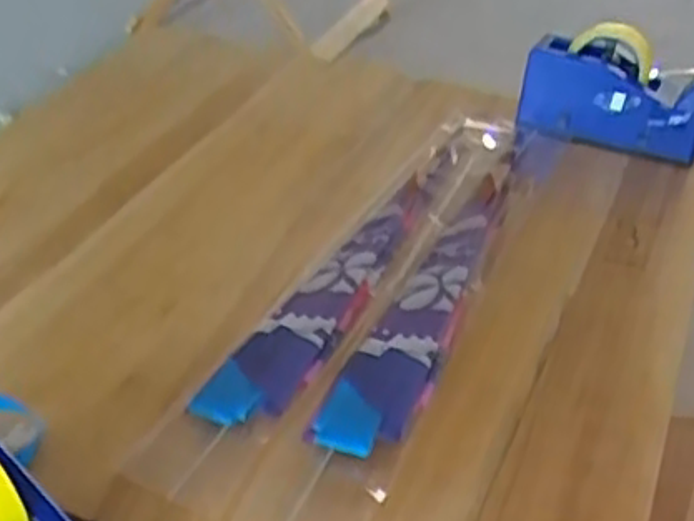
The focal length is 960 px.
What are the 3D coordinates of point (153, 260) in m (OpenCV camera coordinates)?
(-0.181, 0.000, 0.898)

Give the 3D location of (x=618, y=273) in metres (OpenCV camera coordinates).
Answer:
(0.262, 0.013, 0.938)

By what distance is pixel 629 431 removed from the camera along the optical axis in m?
0.712

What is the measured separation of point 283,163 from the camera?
1126 mm

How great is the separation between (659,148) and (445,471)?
570mm

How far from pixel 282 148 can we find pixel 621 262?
41.3 centimetres

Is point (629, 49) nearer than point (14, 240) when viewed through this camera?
No

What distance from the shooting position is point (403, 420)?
2.468ft

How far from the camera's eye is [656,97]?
3.668 ft

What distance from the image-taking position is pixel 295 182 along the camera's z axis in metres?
1.103

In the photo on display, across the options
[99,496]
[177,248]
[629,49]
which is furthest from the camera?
[629,49]

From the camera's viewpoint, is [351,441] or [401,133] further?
[401,133]

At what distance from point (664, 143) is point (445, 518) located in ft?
2.038

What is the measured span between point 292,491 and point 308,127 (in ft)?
2.128

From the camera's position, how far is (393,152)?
1.227m

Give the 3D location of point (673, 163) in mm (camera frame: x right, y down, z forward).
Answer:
(375, -110, 1123)

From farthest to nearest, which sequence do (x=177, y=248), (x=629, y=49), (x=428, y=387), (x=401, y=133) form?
1. (x=401, y=133)
2. (x=629, y=49)
3. (x=177, y=248)
4. (x=428, y=387)

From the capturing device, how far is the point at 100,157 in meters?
1.002

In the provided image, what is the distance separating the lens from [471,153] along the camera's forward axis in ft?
3.575

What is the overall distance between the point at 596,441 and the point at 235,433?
0.890 ft

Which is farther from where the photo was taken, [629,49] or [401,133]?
[401,133]

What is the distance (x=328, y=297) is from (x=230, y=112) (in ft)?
1.089

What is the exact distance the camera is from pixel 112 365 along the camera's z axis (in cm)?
80.6
